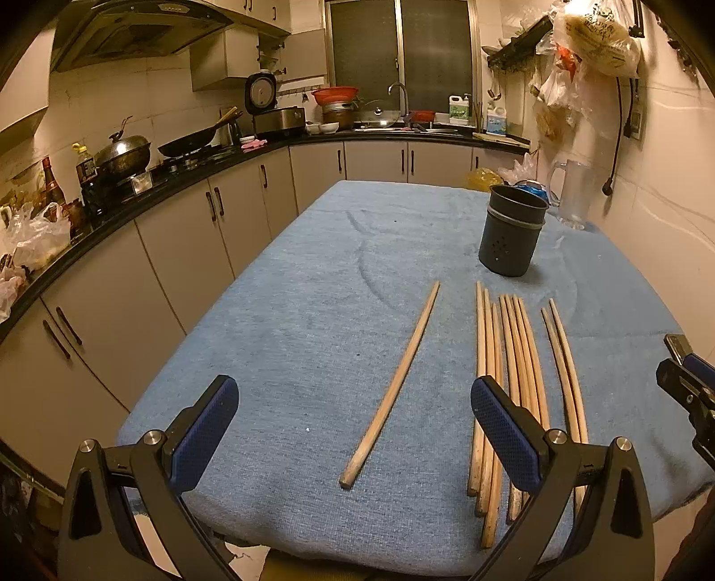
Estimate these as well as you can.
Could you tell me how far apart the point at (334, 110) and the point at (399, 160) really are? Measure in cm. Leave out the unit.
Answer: 64
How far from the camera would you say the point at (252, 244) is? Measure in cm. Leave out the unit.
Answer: 129
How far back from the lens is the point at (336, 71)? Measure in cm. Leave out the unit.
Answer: 156
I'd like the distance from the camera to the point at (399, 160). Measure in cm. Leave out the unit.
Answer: 139
